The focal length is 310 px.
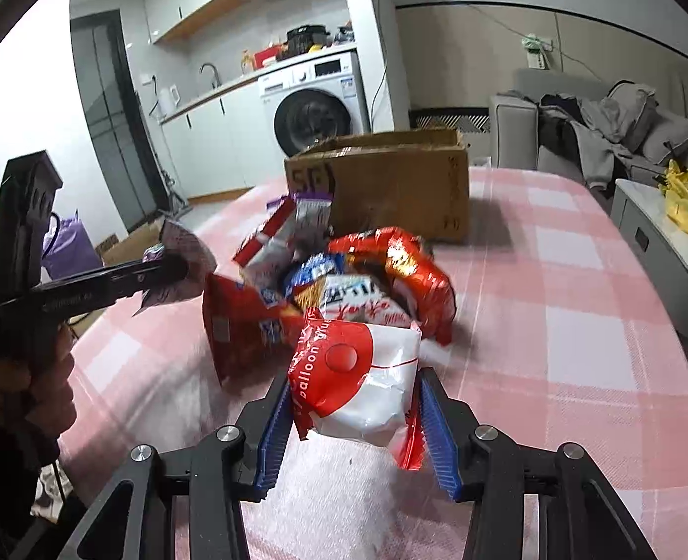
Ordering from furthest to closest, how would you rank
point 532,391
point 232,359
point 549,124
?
point 549,124 > point 232,359 > point 532,391

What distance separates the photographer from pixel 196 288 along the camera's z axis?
0.25 m

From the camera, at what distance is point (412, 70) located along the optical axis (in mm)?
2013

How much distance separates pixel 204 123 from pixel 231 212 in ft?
7.37

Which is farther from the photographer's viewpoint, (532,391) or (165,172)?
(165,172)

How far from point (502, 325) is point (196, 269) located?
0.27m

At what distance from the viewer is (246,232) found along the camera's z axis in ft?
1.63

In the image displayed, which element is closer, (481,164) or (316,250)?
(316,250)

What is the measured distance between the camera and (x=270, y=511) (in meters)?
0.14

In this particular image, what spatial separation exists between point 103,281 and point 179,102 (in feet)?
10.71

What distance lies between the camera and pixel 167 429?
0.676 feet

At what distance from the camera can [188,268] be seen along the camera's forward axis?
0.23 meters

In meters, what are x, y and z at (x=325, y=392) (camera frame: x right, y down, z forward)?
(-0.006, 0.036, 0.094)

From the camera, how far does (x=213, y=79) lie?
2403 millimetres

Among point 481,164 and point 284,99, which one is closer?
point 284,99

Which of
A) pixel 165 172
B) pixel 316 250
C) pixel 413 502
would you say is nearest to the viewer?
pixel 413 502

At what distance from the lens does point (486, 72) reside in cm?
180.8

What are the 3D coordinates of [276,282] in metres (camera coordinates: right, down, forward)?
(-0.072, 0.002, 0.320)

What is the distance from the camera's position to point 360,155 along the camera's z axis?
0.32m

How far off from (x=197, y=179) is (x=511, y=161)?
2.68 m

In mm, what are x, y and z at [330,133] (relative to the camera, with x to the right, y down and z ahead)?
(-94, -983, 1877)

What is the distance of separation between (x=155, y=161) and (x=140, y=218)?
591 millimetres

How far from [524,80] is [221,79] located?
2709 millimetres
